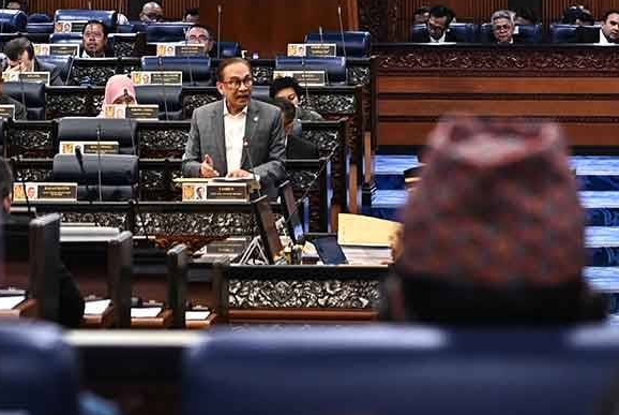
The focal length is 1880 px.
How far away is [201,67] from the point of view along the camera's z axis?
1444 cm

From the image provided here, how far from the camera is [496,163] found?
6.19ft

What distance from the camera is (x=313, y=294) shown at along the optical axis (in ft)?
21.0

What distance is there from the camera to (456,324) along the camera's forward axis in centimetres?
197

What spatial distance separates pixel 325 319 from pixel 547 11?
16.8 metres

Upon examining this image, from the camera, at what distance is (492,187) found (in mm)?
1888

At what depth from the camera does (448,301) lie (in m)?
1.96

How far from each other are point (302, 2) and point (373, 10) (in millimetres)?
3044

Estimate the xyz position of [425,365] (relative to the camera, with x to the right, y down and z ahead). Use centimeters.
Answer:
(11, 15, 177)

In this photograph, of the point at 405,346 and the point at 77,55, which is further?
the point at 77,55

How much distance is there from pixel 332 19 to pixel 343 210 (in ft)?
22.1

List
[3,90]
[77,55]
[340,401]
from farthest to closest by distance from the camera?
[77,55] → [3,90] → [340,401]

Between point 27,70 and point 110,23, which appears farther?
point 110,23

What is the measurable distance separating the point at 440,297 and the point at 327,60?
39.7 feet

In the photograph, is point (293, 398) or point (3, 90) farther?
point (3, 90)

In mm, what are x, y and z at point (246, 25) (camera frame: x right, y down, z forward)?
(-591, -1721, 17841)

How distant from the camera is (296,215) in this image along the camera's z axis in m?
8.09

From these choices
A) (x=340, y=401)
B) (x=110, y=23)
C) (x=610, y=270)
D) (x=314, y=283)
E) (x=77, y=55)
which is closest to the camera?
(x=340, y=401)

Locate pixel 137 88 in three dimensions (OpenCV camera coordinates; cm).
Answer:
(-112, -77, 1230)

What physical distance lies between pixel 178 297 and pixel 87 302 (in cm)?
29

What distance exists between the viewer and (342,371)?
1.76m

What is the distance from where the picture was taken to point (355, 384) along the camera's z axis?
176 centimetres

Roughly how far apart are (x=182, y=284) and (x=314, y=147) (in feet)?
14.6
